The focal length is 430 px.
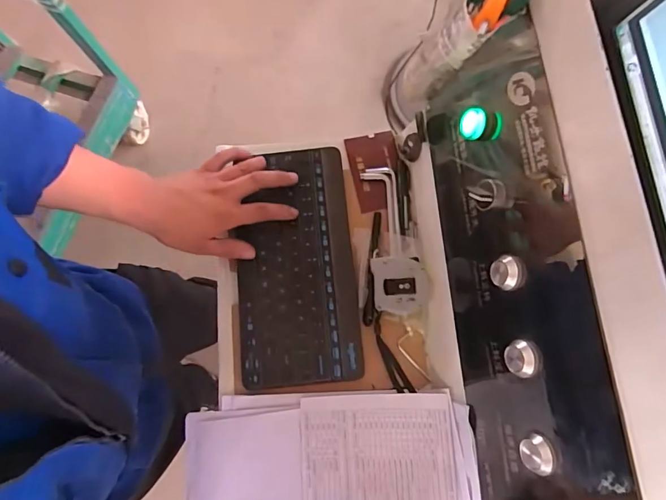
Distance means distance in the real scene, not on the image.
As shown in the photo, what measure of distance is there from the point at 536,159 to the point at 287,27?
168.9 cm

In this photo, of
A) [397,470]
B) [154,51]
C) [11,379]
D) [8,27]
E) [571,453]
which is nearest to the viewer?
[11,379]

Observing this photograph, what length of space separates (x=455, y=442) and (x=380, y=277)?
0.19 metres

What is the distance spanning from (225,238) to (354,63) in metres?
1.50

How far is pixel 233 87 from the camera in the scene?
198.1 cm

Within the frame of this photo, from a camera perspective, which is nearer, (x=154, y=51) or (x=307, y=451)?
(x=307, y=451)

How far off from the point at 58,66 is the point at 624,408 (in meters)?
1.59

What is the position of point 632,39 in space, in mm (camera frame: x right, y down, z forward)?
(218, -153, 315)

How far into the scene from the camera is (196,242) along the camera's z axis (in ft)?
1.58

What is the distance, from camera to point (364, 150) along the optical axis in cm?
57.2

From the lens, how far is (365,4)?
1688 millimetres

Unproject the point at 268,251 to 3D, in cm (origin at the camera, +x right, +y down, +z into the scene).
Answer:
(-7.6, 0.2, 51.3)

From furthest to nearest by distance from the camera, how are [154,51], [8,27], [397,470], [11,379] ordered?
[154,51], [8,27], [397,470], [11,379]

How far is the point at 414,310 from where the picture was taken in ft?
1.56

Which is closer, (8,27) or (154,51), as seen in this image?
(8,27)

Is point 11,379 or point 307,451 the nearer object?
point 11,379

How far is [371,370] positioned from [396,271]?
118mm

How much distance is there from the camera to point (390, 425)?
0.47 m

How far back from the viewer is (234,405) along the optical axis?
0.49 meters

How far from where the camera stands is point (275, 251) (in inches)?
20.16

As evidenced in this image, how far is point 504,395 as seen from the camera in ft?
1.98

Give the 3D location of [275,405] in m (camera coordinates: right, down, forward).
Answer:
(-0.065, 0.175, 0.485)

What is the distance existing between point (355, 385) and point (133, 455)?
0.982ft
